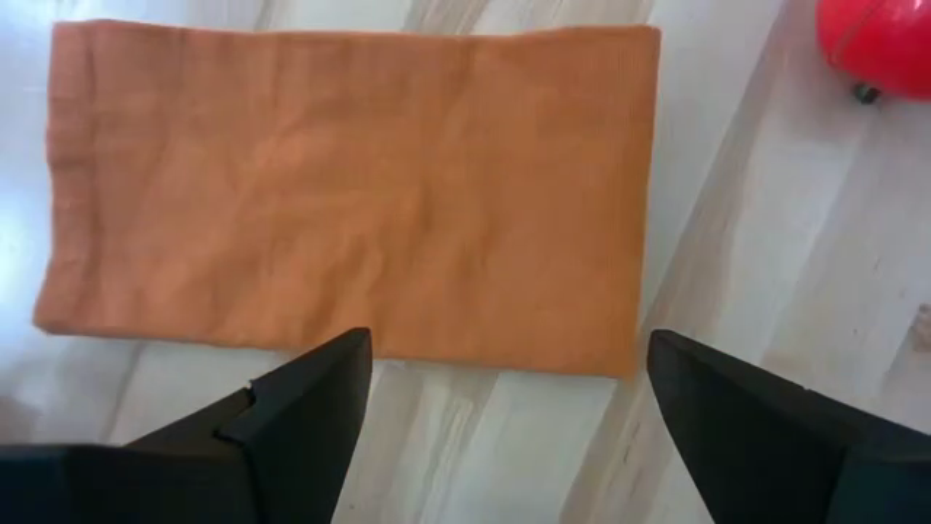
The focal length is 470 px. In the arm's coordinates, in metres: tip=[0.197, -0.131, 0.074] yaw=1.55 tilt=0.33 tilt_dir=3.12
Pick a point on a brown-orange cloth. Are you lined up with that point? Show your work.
Brown-orange cloth: at (322, 182)
Going straight down, the gripper lands at: (497, 314)
Error right in the image ≈ -0.067 m
Error up in the image ≈ 0.051 m
Image right, in the arm's axes = (cos(yaw), sin(yaw)) = (cos(1.55), sin(1.55)) = (0.021, 1.000)
Image up, in the arm's axes = (-sin(yaw), cos(yaw)) = (-1.000, 0.021)
Move = error right * image right + error up * image up = -0.067 * (0.021, 1.000) + 0.051 * (-1.000, 0.021) = (-0.052, -0.066) m
Target = tip + move = (0.197, -0.131) + (-0.052, -0.066) = (0.145, -0.197) m
Length of the move = sqrt((-0.052)^2 + (-0.066)^2) = 0.084 m
Lined up (within 0.02 m)? 0.084 >= 0.02, so no
